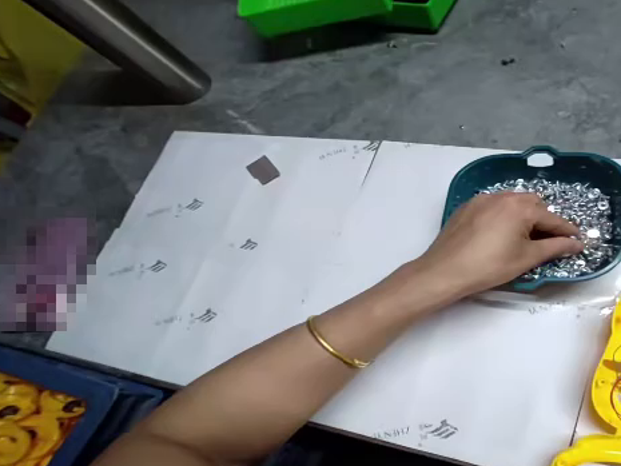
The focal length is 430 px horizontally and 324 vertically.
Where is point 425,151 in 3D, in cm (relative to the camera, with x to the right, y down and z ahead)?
(10.5, -10.3, 41.6)

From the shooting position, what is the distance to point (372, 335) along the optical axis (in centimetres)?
25.6

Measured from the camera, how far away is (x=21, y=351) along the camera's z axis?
553 millimetres

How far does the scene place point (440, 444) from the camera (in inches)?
10.93

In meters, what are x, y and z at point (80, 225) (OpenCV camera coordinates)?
(-0.224, -0.001, 0.591)

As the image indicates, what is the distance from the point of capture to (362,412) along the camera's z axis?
0.33 meters

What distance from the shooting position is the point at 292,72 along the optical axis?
555mm

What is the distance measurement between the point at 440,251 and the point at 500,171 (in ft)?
0.44

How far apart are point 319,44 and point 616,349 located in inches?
20.34

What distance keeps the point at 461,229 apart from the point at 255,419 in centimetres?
18.9

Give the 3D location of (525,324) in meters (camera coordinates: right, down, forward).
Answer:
(0.153, 0.087, 0.286)

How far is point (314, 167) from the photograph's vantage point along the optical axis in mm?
475

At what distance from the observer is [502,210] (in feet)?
0.81

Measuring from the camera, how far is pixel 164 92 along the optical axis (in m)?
0.61

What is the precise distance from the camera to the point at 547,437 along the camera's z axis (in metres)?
0.24

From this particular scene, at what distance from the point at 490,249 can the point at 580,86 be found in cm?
26.2

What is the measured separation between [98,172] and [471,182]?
0.44 meters

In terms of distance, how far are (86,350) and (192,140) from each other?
301 millimetres
